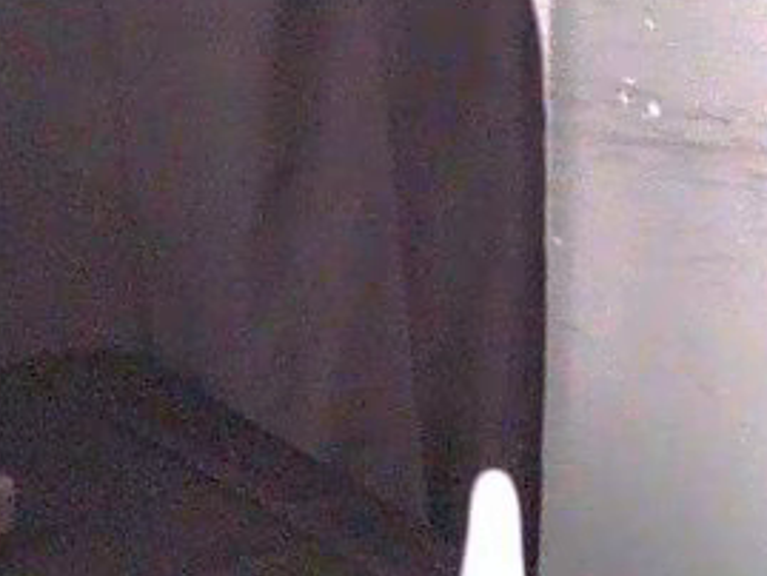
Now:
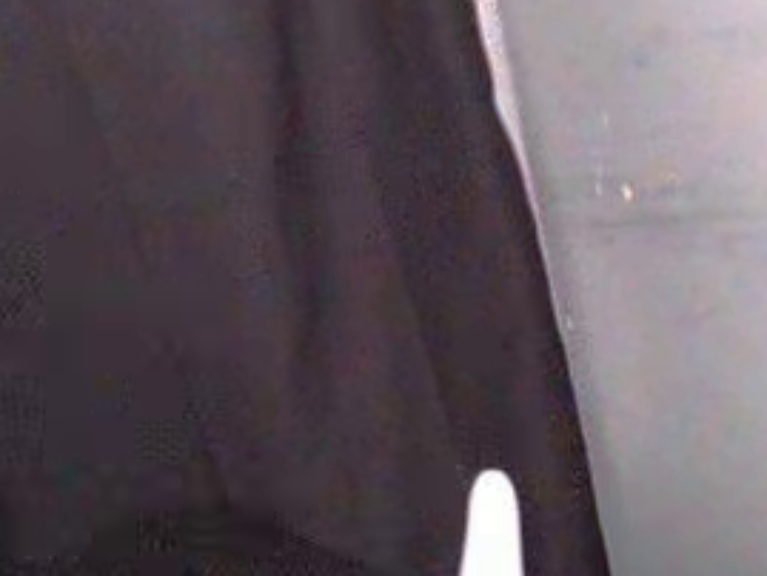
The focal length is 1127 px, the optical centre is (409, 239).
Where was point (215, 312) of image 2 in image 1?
[181, 147]
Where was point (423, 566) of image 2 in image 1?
[348, 464]
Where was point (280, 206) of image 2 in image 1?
[276, 47]
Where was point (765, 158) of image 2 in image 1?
out of view
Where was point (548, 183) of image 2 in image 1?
[568, 85]
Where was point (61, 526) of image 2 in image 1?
out of view
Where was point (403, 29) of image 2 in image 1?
out of view
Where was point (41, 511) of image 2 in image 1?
out of view
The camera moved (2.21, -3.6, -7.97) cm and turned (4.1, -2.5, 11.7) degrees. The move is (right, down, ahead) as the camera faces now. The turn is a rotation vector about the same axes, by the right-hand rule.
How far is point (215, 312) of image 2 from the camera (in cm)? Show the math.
Same point in image 1: (181, 147)
Lens distortion: small
With the camera's turn undone = (181, 147) rotated by (-4.1, 2.5, -11.7) degrees = (226, 270)
Shift in y = 270 - 312 = -42 px
Pixels from centre = 270 - 239 = 31 px
Depth = (focal length · move down - pixels from centre · move ahead) / shift = (1127 · (-3.6) - 31 · (-7.97)) / (-42) = (-4057.2 - (-247.07)) / (-42) = -3810.13 / (-42) = 90.7 cm
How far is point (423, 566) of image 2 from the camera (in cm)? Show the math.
Same point in image 1: (348, 464)
Lens distortion: small
With the camera's turn undone = (348, 464) rotated by (-4.1, 2.5, -11.7) degrees = (452, 551)
Shift in x = 452 - 423 = 29 px
Pixels from centre = 452 - 409 = 43 px
Depth = (focal length · move right - pixels from centre · move ahead) / shift = (1127 · 2.21 - 43 · (-7.97)) / 29 = (2490.67 - (-342.71)) / 29 = 2833.38 / 29 = 97.7 cm
